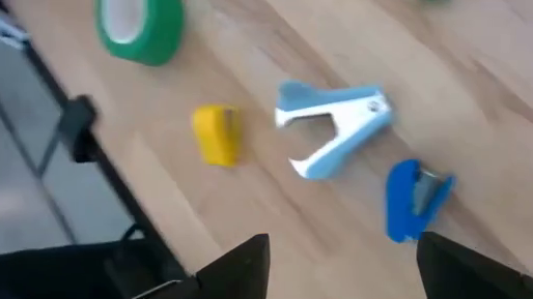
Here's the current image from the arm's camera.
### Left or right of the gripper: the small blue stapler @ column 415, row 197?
right

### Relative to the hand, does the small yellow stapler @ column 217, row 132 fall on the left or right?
left

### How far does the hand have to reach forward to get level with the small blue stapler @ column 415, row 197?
roughly 4.8 cm

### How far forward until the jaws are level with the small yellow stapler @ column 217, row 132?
roughly 10.6 cm

